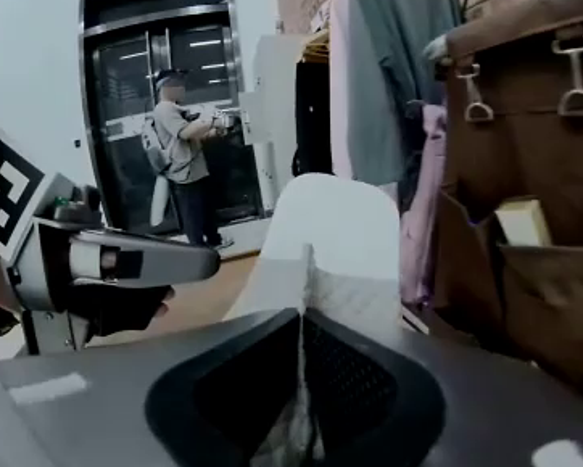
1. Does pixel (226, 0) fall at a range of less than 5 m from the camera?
Yes.
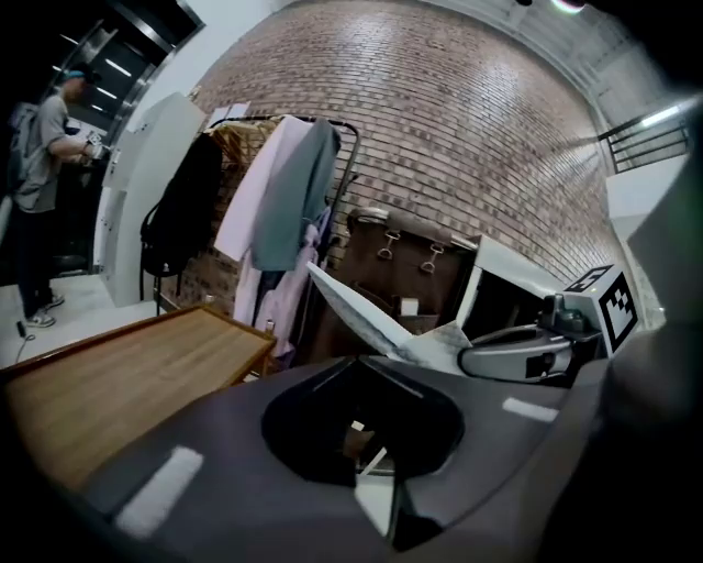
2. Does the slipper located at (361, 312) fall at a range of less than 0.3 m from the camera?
Yes.
